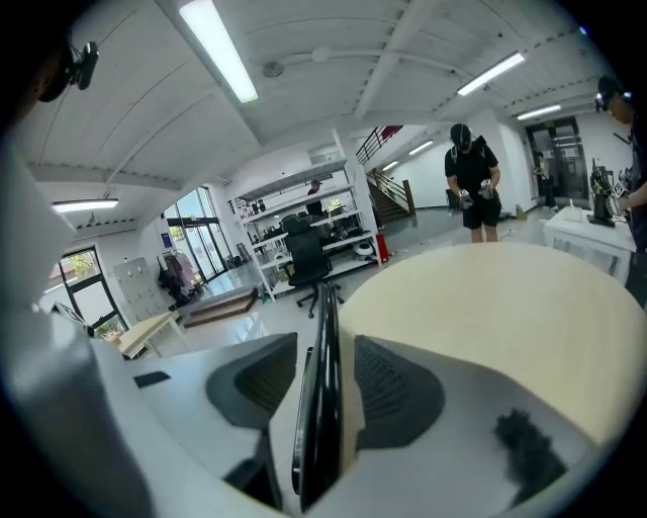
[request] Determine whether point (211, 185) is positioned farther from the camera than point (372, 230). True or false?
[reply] true
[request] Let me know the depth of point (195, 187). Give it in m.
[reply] 2.38 m
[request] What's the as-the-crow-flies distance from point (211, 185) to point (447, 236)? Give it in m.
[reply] 9.69 m
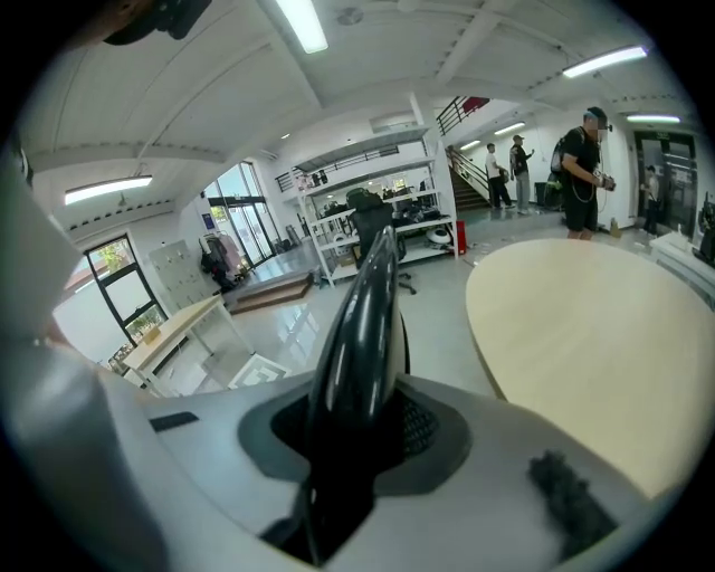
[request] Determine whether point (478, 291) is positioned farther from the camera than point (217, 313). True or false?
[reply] false
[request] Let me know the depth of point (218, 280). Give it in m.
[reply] 3.51 m
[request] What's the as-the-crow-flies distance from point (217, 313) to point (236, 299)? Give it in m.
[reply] 0.58 m
